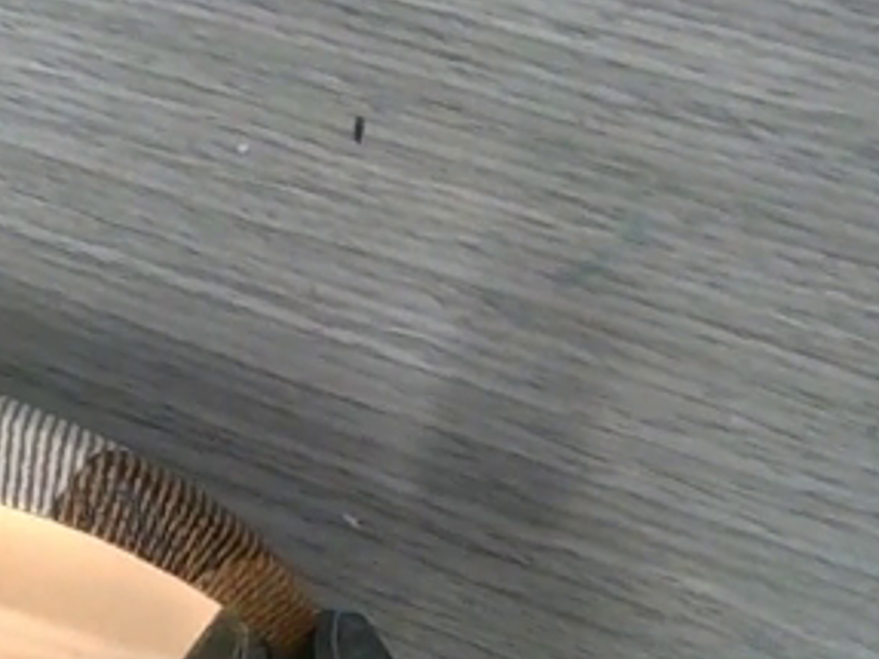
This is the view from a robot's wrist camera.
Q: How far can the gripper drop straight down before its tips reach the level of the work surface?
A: roughly 2.1 centimeters
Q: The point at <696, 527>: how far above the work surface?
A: roughly 0.0 centimeters
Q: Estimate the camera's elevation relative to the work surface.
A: roughly 16.2 centimeters
